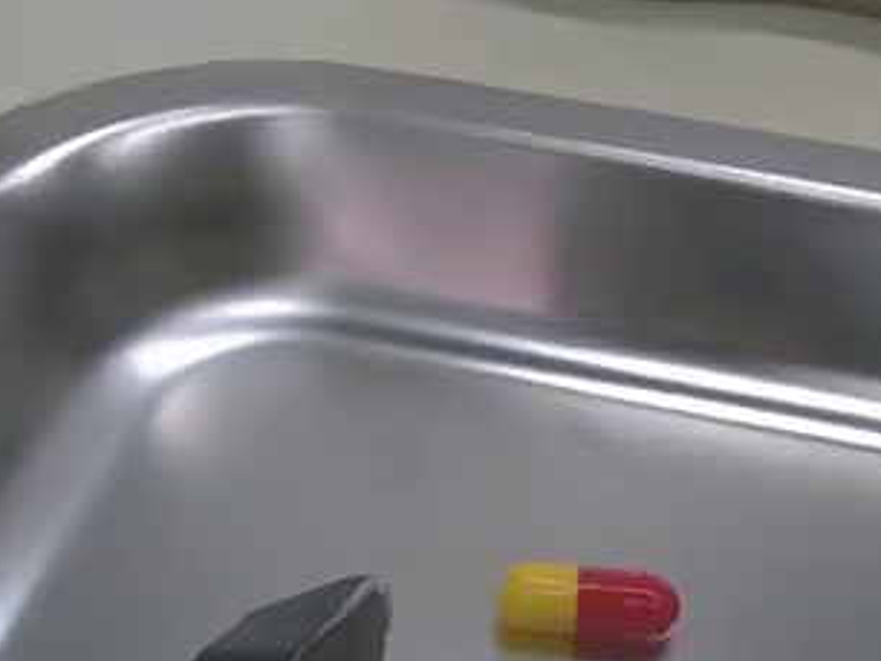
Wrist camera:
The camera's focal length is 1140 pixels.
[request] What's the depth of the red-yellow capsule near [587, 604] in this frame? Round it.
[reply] around 12 centimeters
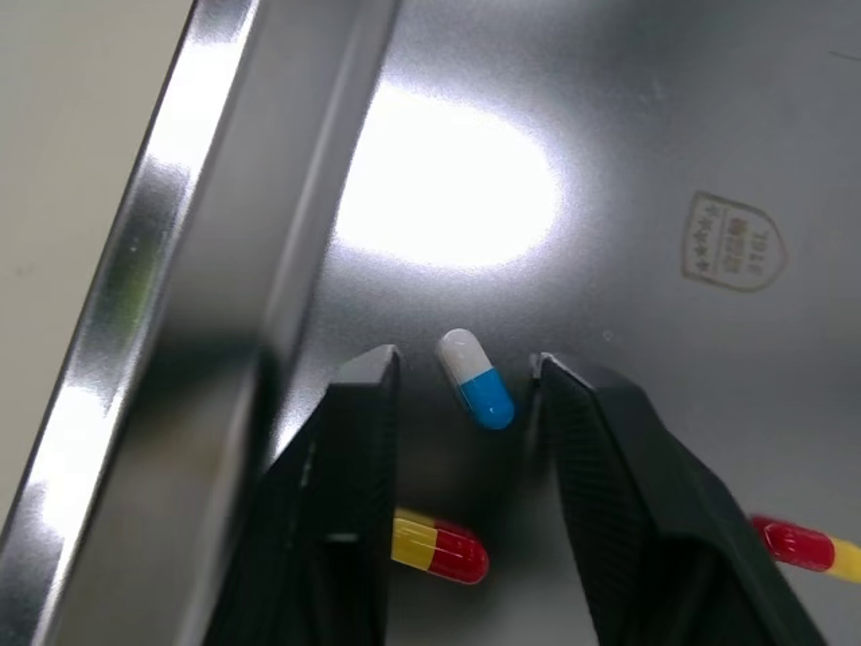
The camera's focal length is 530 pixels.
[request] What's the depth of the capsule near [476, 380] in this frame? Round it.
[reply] around 11 centimeters
